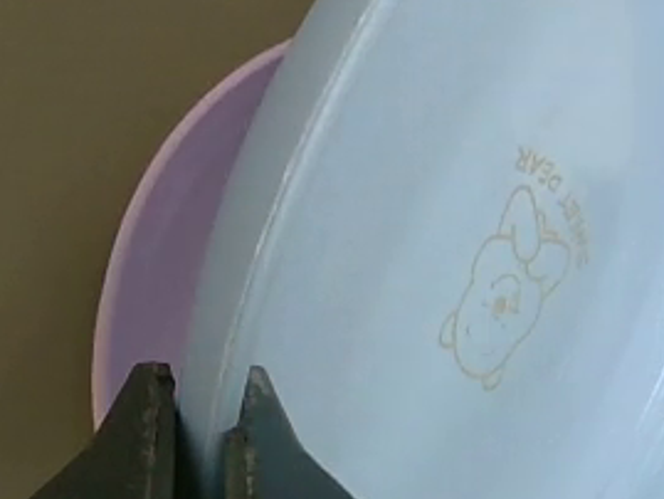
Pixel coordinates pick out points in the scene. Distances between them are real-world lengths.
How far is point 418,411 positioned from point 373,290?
0.112 feet

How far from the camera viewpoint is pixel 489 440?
211 mm

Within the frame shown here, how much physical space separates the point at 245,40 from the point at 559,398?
145mm

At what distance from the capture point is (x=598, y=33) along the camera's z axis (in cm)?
19.1

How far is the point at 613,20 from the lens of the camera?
0.631 ft

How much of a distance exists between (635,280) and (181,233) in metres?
0.104

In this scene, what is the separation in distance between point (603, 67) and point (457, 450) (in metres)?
0.081

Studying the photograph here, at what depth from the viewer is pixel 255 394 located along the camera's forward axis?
124mm

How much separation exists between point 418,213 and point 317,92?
0.068 m

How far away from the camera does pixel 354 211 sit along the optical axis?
0.155 m

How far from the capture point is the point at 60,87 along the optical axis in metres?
0.276

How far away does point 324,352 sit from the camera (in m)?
0.159

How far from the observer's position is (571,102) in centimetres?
19.4

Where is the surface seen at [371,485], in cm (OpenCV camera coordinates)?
(0.7, 4.4, 18.0)

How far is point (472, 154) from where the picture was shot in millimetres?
176

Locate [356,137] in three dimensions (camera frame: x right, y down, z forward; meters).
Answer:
(0.003, -0.017, 0.149)

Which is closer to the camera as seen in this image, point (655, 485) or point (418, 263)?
point (418, 263)

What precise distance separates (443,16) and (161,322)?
94mm

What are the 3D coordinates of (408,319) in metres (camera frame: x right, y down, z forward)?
(0.013, 0.013, 0.177)
